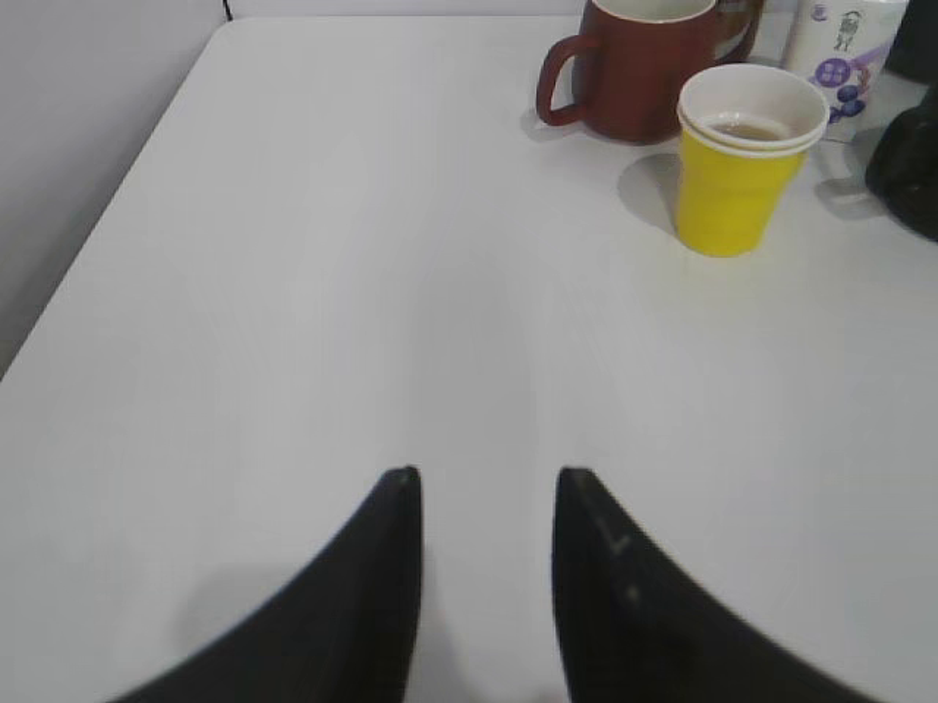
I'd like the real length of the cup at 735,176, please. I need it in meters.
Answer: About 0.097 meters.
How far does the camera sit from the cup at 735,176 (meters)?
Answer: Roughly 0.357 meters from the viewpoint.
